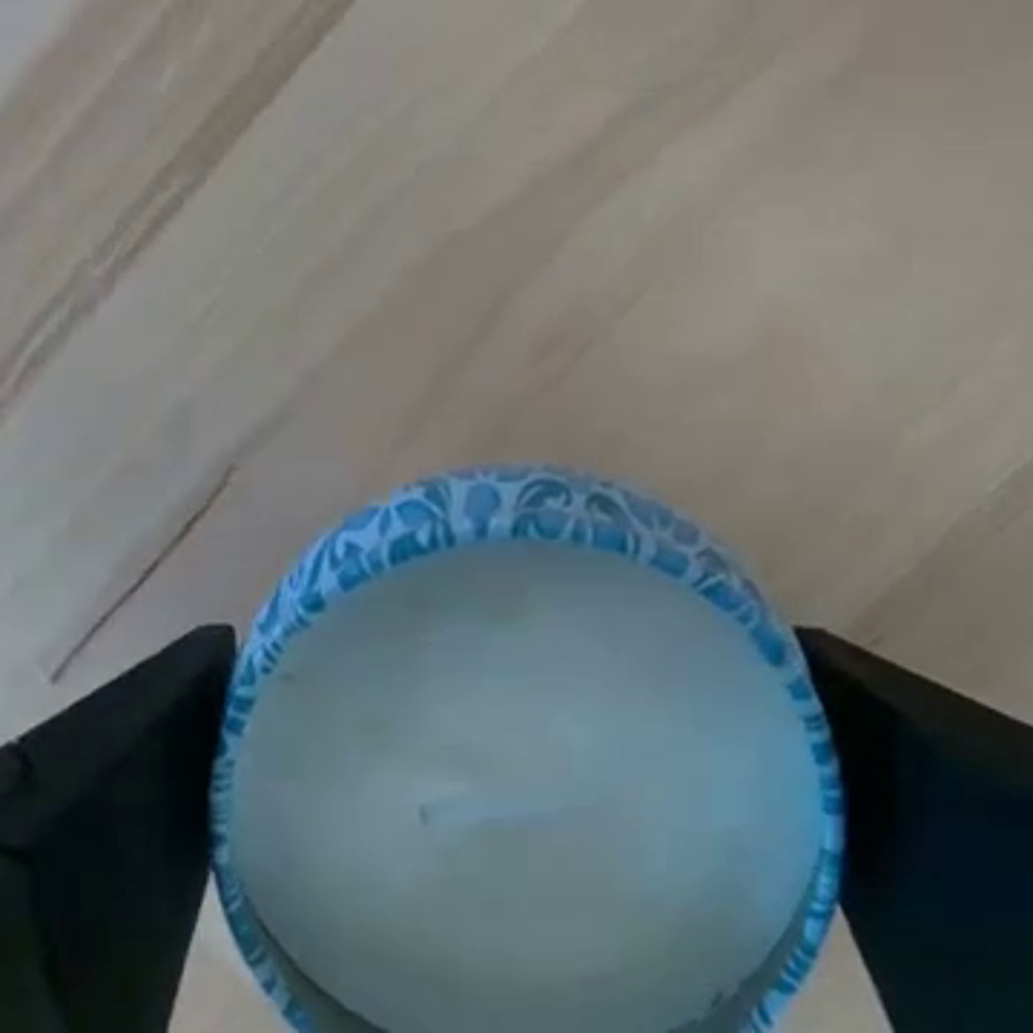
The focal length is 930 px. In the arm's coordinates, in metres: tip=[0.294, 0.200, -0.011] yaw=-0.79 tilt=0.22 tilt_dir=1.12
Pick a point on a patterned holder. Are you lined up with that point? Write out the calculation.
Patterned holder: pixel (497, 503)
Spot straight below the gripper: (521, 670)
Error right in the image ~ -0.003 m
Error up in the image ~ 0.024 m
Image right, in the arm's axes = (cos(yaw), sin(yaw)) = (cos(-0.79), sin(-0.79)) = (0.704, -0.710)
Image up, in the arm's axes = (-sin(yaw), cos(yaw)) = (0.710, 0.704)
Move = error right * image right + error up * image up = -0.003 * (0.704, -0.710) + 0.024 * (0.710, 0.704) = (0.015, 0.019) m
Goal = tip + move = (0.294, 0.200) + (0.015, 0.019) = (0.309, 0.219) m
Distance to move = sqrt(0.015**2 + 0.019**2) = 0.024 m
Lined up (within 0.02 m)? 0.024 >= 0.02, so no
